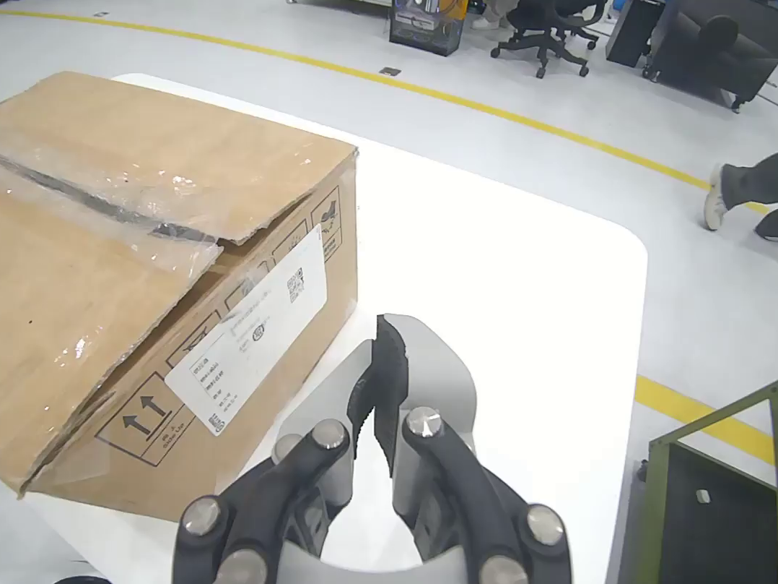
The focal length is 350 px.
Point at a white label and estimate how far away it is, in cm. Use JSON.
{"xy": [250, 327], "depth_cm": 19.9}
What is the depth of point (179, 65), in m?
2.054
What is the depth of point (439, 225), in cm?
43.7
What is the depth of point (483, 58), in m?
2.387
